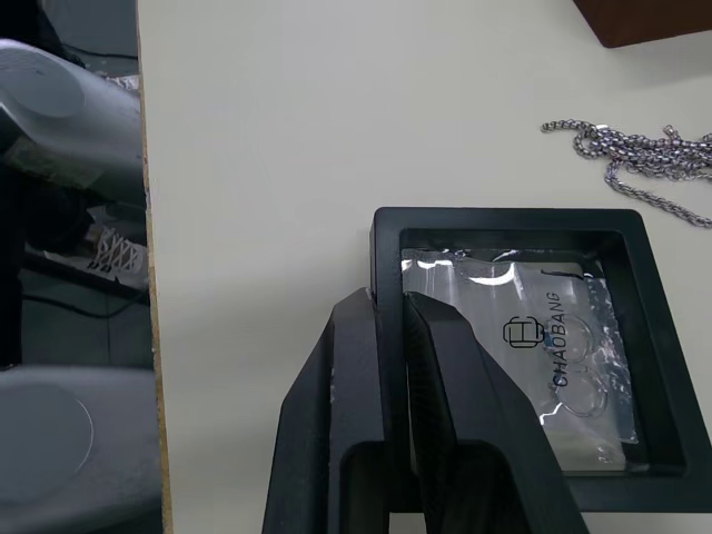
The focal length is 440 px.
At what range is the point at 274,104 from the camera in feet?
0.474

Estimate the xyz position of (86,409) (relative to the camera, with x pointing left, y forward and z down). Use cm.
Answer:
(14.5, 23.3, 7.8)

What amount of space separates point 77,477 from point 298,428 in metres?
0.226

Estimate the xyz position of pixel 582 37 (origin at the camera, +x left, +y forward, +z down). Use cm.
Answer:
(-8.6, 16.1, -8.7)

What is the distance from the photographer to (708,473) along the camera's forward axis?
0.086 metres

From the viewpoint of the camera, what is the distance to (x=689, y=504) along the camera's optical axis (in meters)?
0.083

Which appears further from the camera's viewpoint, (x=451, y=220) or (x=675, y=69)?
(x=675, y=69)

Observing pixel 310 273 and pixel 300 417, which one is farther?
pixel 310 273

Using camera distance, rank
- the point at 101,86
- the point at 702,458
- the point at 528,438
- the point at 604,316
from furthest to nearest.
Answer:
the point at 101,86
the point at 604,316
the point at 702,458
the point at 528,438

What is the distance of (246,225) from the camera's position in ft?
0.413

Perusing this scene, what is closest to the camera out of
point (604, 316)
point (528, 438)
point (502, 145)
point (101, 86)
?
point (528, 438)

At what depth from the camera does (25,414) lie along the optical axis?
0.693ft

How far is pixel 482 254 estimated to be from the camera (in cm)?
11.5

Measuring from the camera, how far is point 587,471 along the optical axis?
0.297 feet

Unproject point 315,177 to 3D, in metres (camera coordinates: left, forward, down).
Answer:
(0.012, 0.133, -0.027)

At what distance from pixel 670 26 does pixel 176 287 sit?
0.631 feet

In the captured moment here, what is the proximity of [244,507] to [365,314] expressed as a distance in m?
0.054

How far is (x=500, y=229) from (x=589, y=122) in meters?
0.066

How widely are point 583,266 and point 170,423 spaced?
0.112 m

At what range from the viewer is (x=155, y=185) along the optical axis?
0.425 ft

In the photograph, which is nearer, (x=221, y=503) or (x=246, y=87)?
(x=221, y=503)

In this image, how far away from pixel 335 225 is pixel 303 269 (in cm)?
1.6

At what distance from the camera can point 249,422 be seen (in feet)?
0.341
